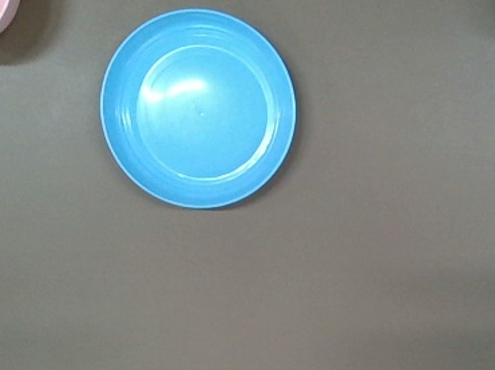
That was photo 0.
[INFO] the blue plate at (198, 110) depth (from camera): 54.3 centimetres
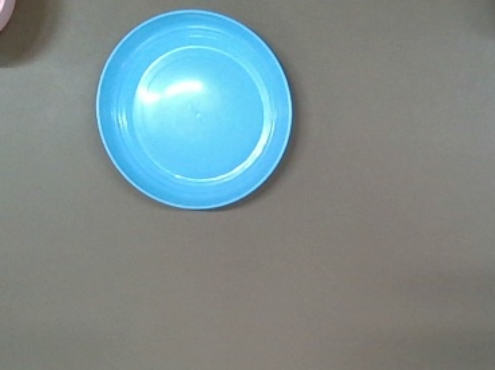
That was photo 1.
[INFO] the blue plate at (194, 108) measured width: 20.0 centimetres
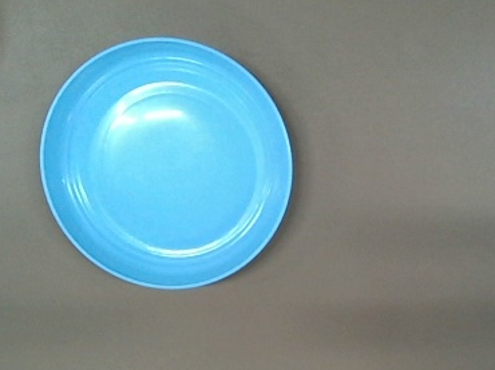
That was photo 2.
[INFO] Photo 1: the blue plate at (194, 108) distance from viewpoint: 54.3 centimetres
